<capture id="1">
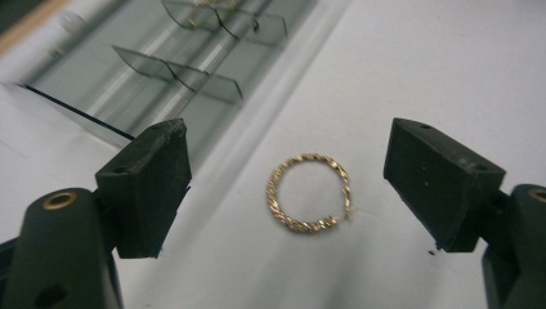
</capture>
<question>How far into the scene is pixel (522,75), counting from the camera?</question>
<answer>15.5 centimeters.</answer>
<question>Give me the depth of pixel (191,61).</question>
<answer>22.1 centimeters.</answer>
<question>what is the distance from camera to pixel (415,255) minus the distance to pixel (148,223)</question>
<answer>4.6 centimeters.</answer>
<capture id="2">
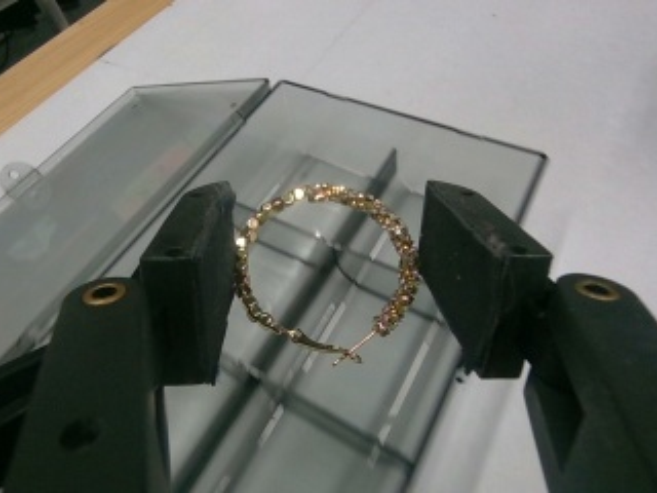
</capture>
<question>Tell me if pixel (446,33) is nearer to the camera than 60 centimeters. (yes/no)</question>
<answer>Yes.</answer>
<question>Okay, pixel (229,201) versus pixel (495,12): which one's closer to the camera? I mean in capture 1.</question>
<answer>Pixel (229,201).</answer>
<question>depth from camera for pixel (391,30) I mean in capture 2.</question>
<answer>30.9 centimeters.</answer>
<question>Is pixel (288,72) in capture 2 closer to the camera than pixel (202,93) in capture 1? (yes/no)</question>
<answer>No.</answer>
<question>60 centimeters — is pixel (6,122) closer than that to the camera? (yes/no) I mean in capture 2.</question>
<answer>Yes.</answer>
